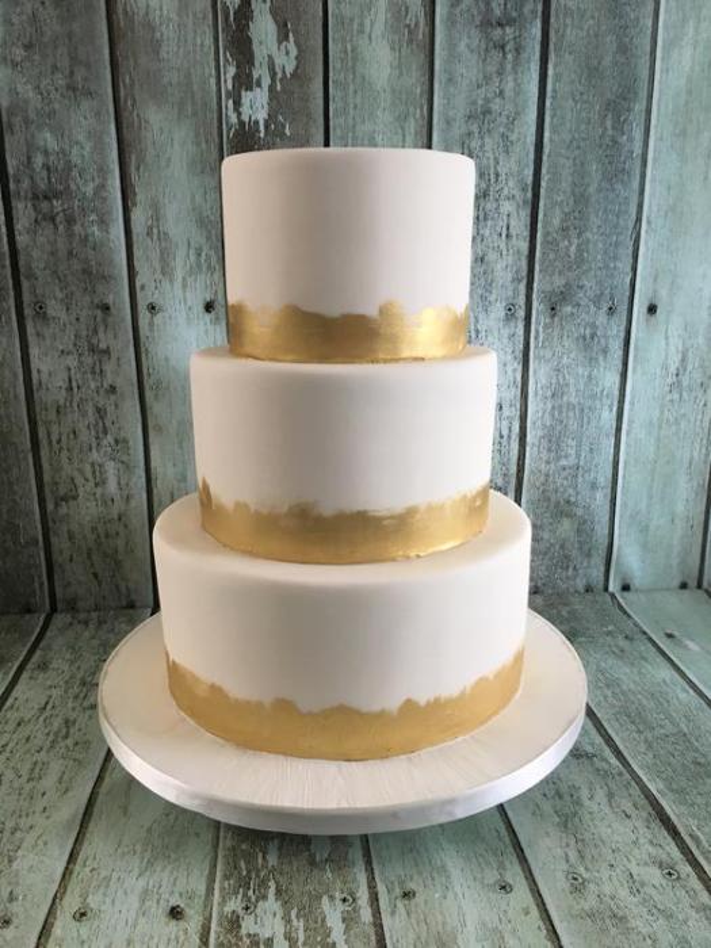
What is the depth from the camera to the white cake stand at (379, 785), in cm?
59.3
